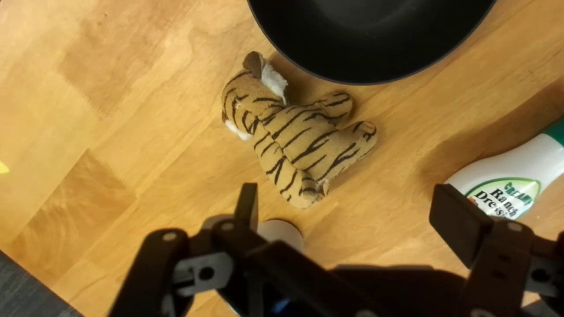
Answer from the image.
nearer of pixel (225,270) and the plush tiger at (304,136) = Pixel (225,270)
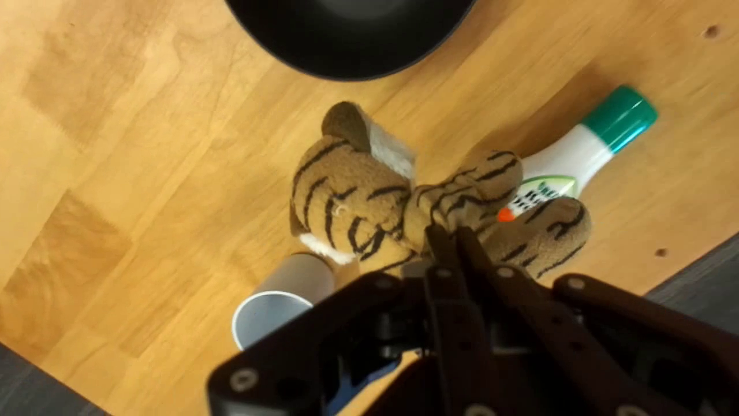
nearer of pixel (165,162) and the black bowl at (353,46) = The black bowl at (353,46)
